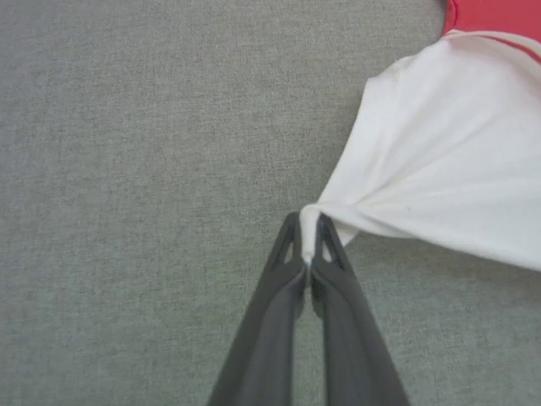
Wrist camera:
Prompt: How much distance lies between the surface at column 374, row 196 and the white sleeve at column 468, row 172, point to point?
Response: Around 50 mm.

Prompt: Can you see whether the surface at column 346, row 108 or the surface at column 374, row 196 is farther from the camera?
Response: The surface at column 346, row 108.

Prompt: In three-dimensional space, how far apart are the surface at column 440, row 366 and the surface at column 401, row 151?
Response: Around 96 mm.

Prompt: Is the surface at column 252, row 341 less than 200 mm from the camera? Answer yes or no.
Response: Yes.

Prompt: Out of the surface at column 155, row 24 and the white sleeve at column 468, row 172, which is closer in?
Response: The white sleeve at column 468, row 172.

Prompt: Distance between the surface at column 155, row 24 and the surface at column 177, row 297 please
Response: Around 164 mm.

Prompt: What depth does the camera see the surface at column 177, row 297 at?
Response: Around 144 mm.

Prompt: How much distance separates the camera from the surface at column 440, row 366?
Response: Around 130 mm.

